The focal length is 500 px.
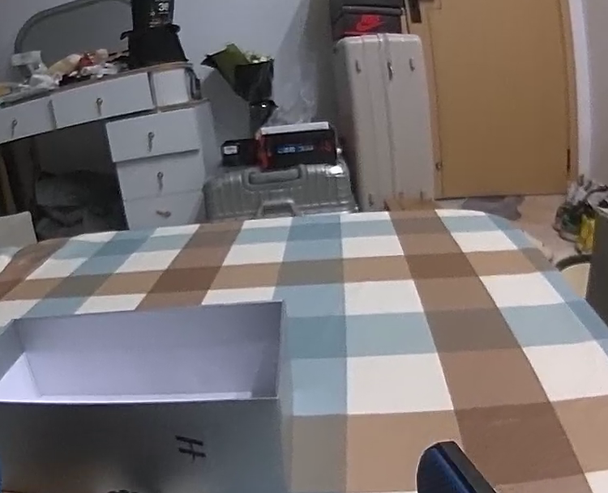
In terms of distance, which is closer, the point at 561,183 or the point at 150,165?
the point at 150,165

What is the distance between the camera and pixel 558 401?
10.53 inches

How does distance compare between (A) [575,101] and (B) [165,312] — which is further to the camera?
(A) [575,101]

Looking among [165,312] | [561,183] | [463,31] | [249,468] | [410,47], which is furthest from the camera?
[561,183]

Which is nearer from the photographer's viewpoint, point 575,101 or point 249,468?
point 249,468

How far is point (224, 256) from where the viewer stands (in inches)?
21.79

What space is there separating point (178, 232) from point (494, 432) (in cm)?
50.6

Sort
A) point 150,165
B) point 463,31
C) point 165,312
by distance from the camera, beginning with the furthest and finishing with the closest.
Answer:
point 463,31 > point 150,165 > point 165,312

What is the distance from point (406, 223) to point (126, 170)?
55.71 inches

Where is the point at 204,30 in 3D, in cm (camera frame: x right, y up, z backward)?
(-39.8, 96.0, -202.5)

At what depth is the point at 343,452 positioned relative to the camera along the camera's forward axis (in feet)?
0.815

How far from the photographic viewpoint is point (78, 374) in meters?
0.298

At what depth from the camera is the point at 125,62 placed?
1803mm

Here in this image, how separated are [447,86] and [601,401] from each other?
83.44 inches

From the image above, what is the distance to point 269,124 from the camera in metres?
1.819

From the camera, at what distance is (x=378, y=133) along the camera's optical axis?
1700 millimetres

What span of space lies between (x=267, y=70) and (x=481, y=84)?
99.7cm

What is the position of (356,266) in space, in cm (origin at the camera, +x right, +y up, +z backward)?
(5.2, -1.9, -49.1)

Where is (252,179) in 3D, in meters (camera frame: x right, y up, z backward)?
(-0.156, 0.210, -1.544)

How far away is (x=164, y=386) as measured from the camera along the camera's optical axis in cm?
30.1

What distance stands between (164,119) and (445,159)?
128.5 cm

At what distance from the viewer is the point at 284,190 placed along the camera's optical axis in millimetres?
1550

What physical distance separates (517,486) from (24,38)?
7.975 ft
